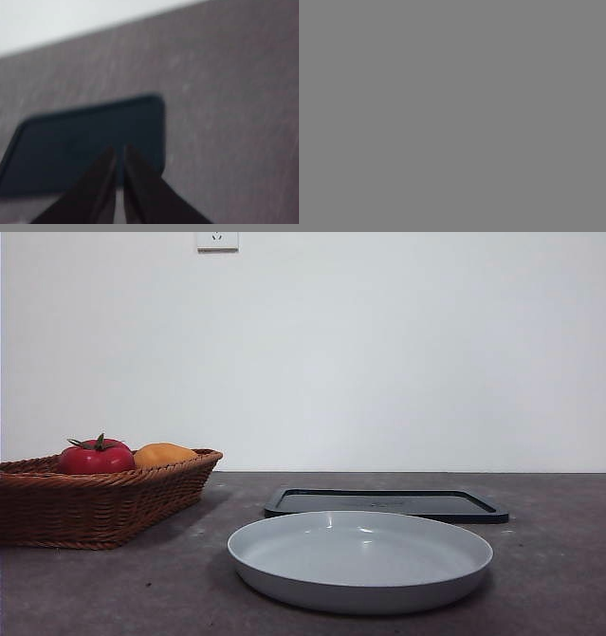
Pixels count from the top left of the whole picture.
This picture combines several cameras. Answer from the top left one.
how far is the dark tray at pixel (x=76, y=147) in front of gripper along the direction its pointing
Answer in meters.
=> Approx. 0.320 m.
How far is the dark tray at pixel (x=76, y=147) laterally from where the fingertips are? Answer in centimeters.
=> That's 6.3 cm left.
